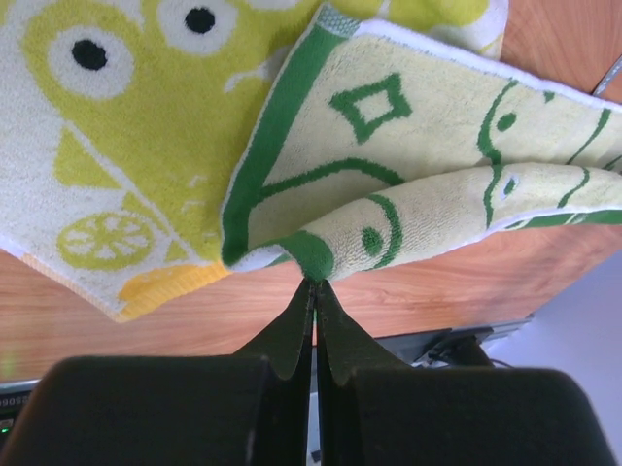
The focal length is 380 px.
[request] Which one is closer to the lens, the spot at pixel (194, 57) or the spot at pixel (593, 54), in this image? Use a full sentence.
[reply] Depth-wise, of the spot at pixel (194, 57) and the spot at pixel (593, 54), the nearer is the spot at pixel (194, 57).
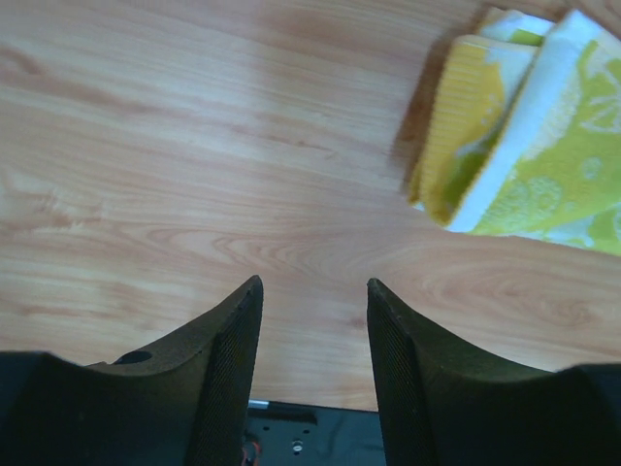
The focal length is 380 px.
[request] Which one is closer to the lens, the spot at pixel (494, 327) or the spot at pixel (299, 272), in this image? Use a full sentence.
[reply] Depth-wise, of the spot at pixel (494, 327) and the spot at pixel (299, 272), the nearer is the spot at pixel (299, 272).
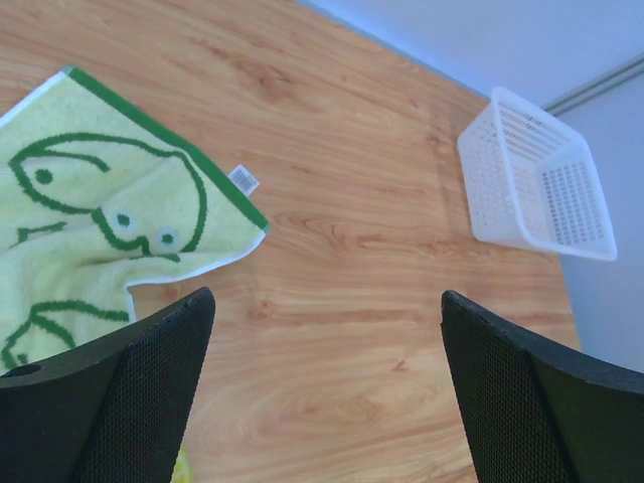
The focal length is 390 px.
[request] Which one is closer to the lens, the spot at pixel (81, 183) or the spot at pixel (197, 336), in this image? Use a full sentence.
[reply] Depth-wise, of the spot at pixel (81, 183) and the spot at pixel (197, 336), the nearer is the spot at pixel (197, 336).
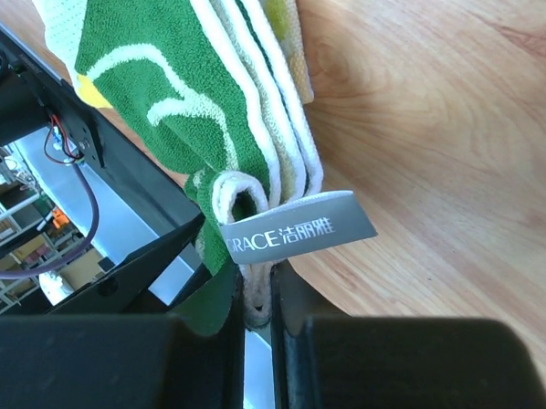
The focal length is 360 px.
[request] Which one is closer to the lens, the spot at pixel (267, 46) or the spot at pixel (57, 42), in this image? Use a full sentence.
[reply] Depth-wise, of the spot at pixel (267, 46) and the spot at pixel (57, 42), the nearer is the spot at pixel (267, 46).
